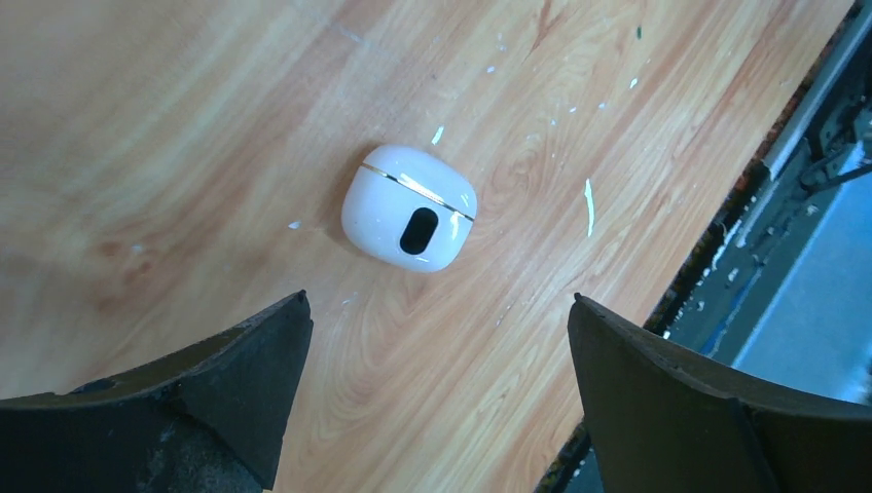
[request] How far must I translate sideways so my jaws align with the charging case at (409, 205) (centimeters)? A rough figure will do. Write numbers in words.
[reply] Left: one centimetre.
[request] Advance the TCP 1.7 centimetres along its approach direction: would it remain short of the charging case?
[reply] Yep.
